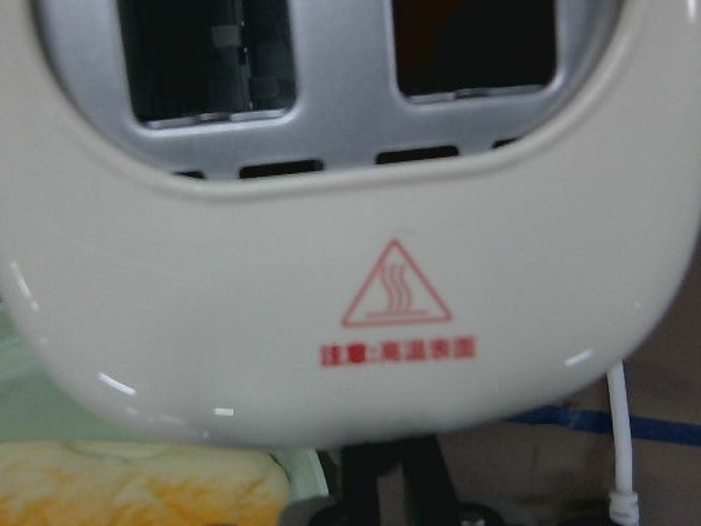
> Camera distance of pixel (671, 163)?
10 cm.
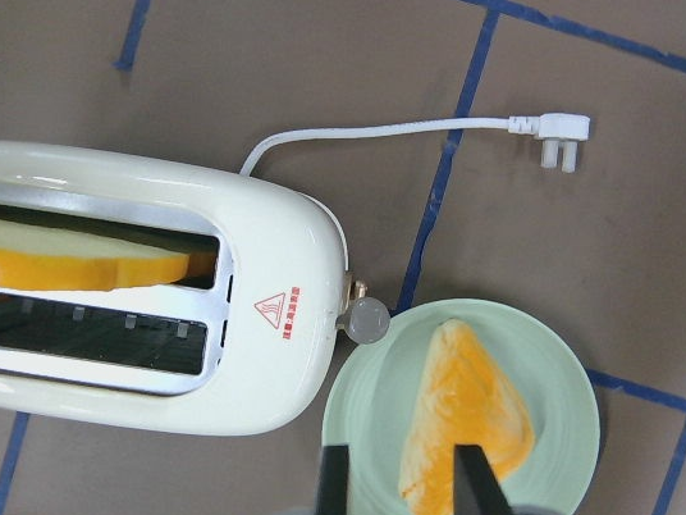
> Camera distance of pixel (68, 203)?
28 cm.
